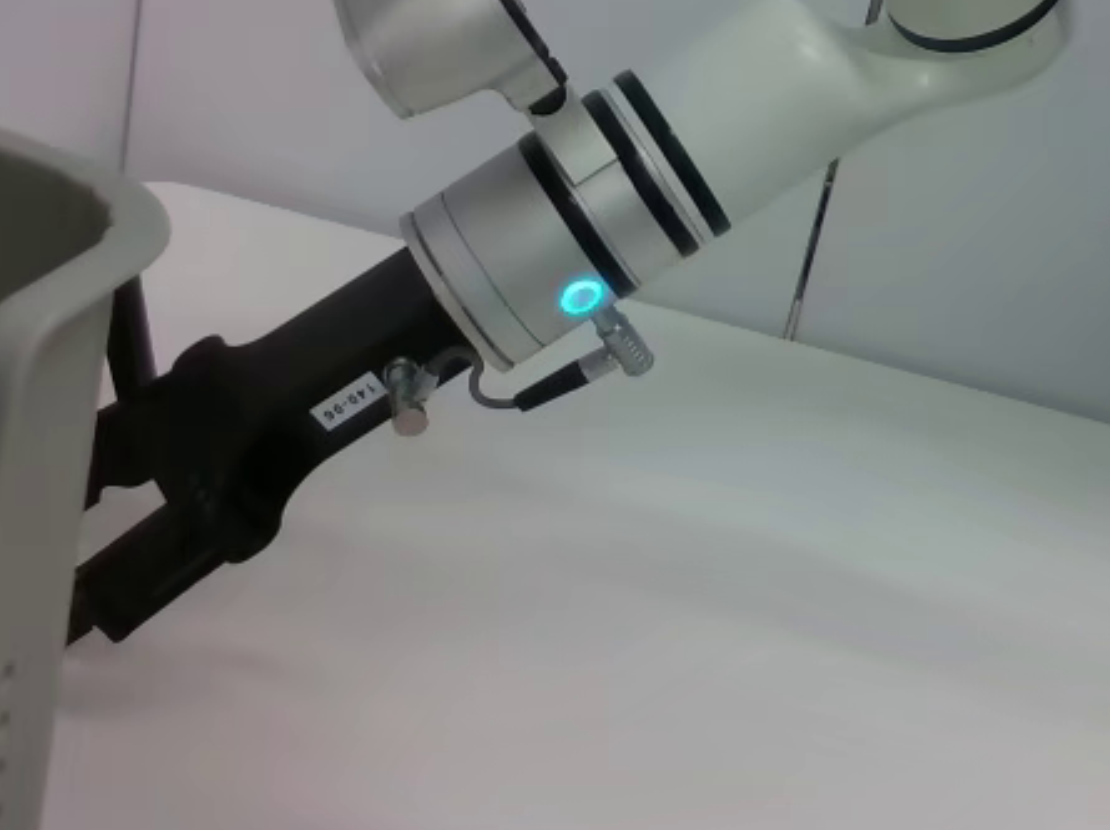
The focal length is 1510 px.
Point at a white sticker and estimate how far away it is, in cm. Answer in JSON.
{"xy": [365, 390], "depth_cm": 43.8}
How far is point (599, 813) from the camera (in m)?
0.43
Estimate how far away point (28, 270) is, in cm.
29.0
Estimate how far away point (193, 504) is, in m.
0.42
